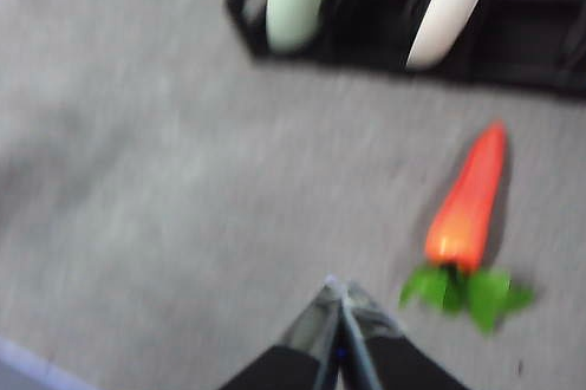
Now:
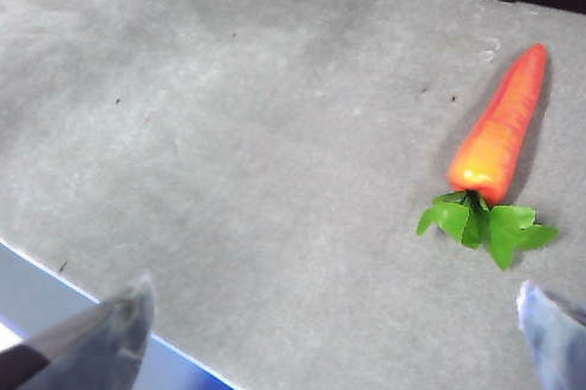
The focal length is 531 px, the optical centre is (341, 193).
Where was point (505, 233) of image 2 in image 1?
[484, 299]
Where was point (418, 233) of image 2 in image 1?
[402, 304]
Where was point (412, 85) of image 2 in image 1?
[385, 167]
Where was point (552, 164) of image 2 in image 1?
[522, 231]
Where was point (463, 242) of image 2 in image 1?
[445, 311]
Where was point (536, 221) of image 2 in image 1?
[512, 287]
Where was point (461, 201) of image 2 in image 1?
[439, 269]
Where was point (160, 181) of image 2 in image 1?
[145, 274]
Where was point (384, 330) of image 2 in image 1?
out of view
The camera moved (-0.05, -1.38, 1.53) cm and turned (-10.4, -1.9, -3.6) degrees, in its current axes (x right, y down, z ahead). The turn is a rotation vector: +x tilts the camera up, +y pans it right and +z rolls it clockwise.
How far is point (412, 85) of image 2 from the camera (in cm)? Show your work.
Same point in image 1: (385, 167)
Lens distortion: small
With the camera's turn undone = (385, 167) rotated by (10.4, 1.9, 3.6) degrees = (409, 72)
Shift in y = 72 − 85 = -13 px
Pixels from centre = 72 − 193 = -121 px
Depth = (focal length × move down − pixels from centre × move ahead) ÷ shift = (531 × (-1.38) − (-121) × 1.53) ÷ (-13) = (-732.78 − (-185.13)) ÷ (-13) = -547.65 ÷ (-13) = 42.1 cm
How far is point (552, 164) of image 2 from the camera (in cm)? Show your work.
Same point in image 1: (522, 231)
Lens distortion: small
With the camera's turn undone = (522, 231) rotated by (10.4, 1.9, 3.6) degrees = (542, 146)
Shift in y = 146 − 164 = -18 px
Pixels from centre = 146 − 193 = -47 px
Depth = (focal length × move down − pixels from centre × move ahead) ÷ shift = (531 × (-1.38) − (-47) × 1.53) ÷ (-18) = (-732.78 − (-71.91)) ÷ (-18) = -660.87 ÷ (-18) = 36.7 cm
